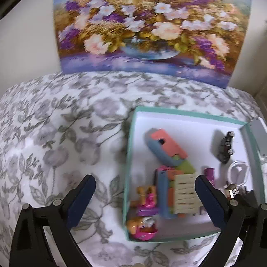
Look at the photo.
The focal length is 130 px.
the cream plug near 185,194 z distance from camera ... 13 cm
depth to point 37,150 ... 23 cm
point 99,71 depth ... 37 cm
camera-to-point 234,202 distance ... 5 cm
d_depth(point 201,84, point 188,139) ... 11 cm
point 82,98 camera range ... 31 cm
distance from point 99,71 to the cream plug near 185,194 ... 41 cm
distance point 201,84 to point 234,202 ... 39 cm
